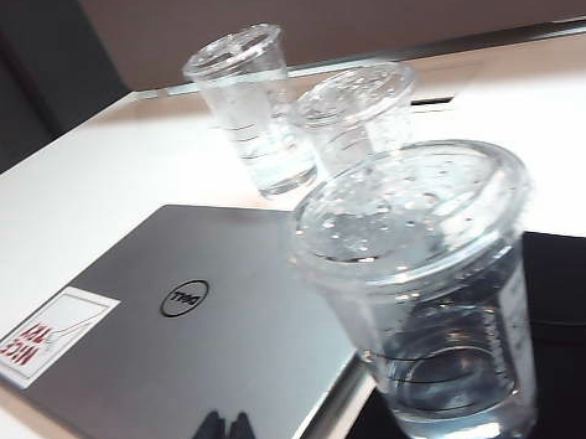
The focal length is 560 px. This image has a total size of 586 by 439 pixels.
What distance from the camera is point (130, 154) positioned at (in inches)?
34.46

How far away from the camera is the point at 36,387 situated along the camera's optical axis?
0.401 meters

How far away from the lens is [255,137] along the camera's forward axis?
50.7 cm

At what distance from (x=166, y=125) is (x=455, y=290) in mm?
804

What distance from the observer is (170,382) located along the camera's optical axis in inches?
13.69

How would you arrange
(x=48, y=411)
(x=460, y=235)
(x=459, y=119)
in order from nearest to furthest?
1. (x=460, y=235)
2. (x=48, y=411)
3. (x=459, y=119)

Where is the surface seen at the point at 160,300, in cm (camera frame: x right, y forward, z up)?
(-10.2, 43.4, -6.3)

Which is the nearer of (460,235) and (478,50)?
(460,235)

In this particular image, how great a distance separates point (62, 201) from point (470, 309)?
2.371 ft

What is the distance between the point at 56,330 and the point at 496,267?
37.8 centimetres

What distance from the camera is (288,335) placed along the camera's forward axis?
340 millimetres

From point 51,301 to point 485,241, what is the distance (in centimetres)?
43.0

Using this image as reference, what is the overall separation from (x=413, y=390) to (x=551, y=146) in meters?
0.290

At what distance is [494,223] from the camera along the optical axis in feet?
0.609

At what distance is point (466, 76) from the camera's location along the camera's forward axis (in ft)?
2.030

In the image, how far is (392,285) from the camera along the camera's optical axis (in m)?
0.185

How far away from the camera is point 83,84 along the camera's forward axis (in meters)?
2.838

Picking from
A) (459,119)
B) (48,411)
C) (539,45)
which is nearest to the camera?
(48,411)

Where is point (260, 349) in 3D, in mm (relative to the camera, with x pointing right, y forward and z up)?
(-19, 340, -78)

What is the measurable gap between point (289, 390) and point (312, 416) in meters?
0.024

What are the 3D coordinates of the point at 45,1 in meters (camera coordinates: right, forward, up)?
(-1.172, 2.655, 1.028)

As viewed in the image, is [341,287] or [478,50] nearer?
[341,287]

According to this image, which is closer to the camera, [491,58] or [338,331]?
[338,331]
